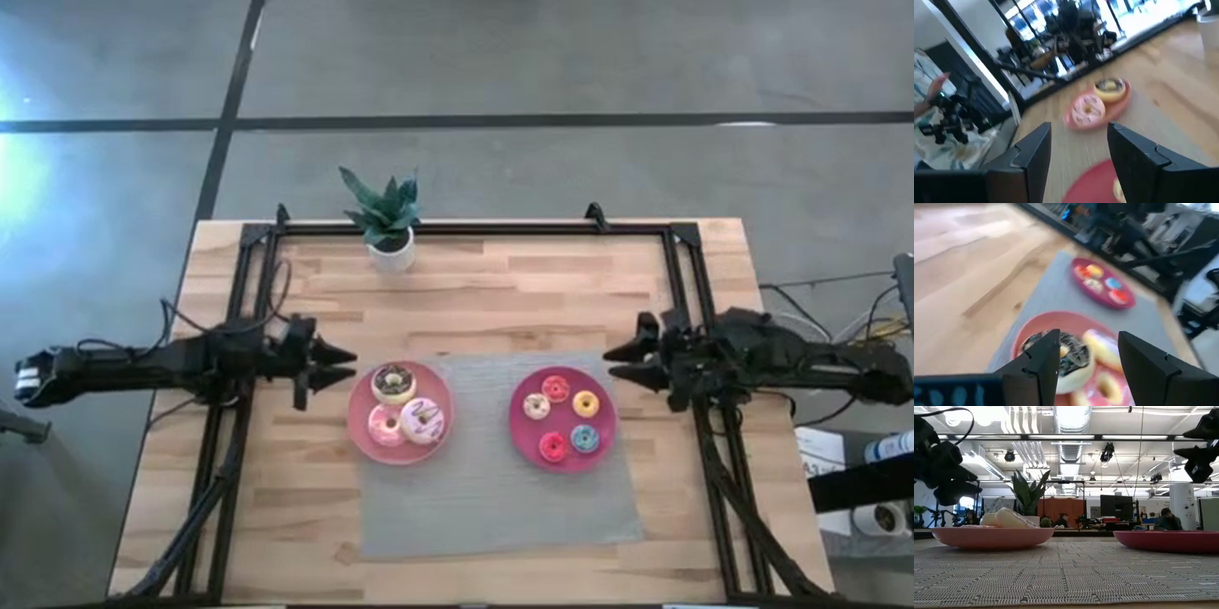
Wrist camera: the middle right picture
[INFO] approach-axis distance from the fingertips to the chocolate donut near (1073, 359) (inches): 2.1
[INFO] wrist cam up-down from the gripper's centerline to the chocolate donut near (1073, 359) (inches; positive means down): +2.2
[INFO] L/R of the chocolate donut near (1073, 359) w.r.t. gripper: left
